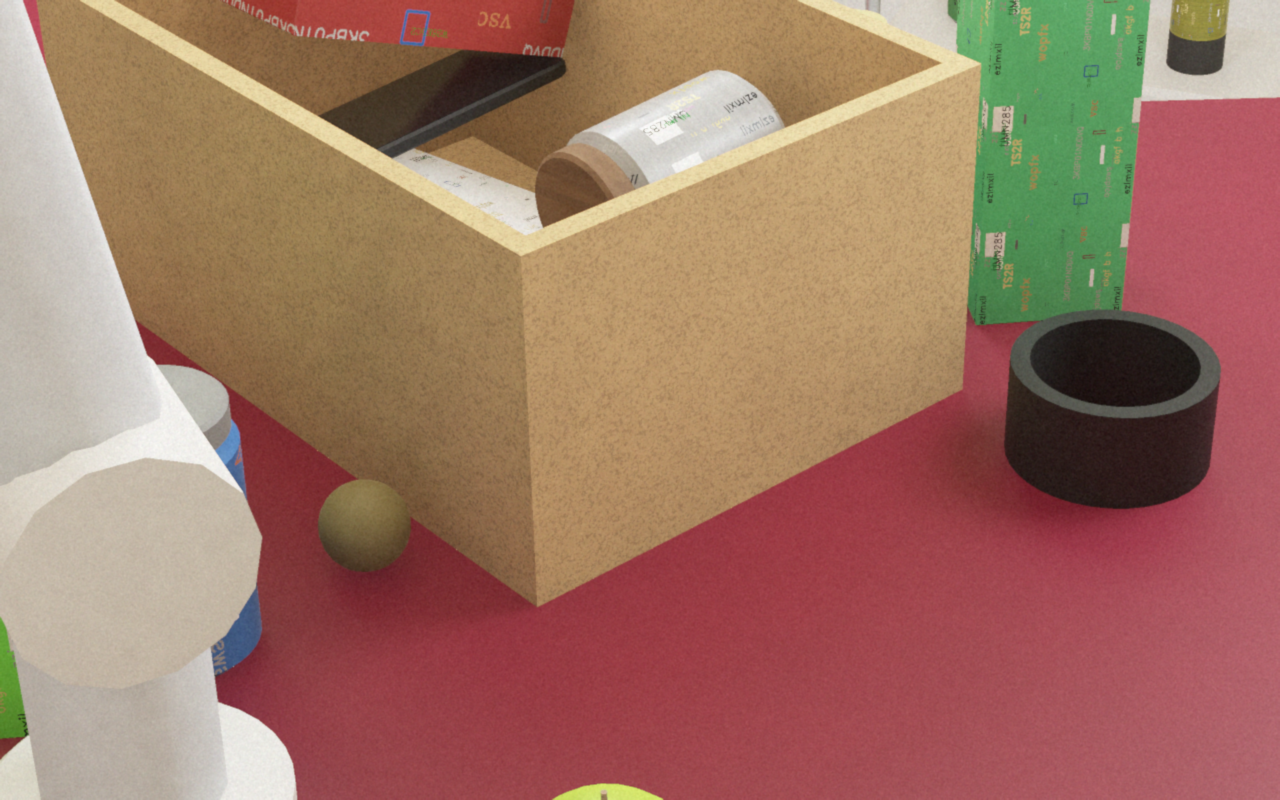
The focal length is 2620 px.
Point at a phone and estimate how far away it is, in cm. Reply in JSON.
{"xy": [441, 98], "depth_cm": 131.6}
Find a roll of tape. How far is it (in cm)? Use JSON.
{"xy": [1111, 438], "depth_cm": 114.7}
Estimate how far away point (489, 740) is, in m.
1.038
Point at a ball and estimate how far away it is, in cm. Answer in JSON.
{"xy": [364, 525], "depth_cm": 111.0}
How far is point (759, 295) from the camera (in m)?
1.126
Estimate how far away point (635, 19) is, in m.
1.327
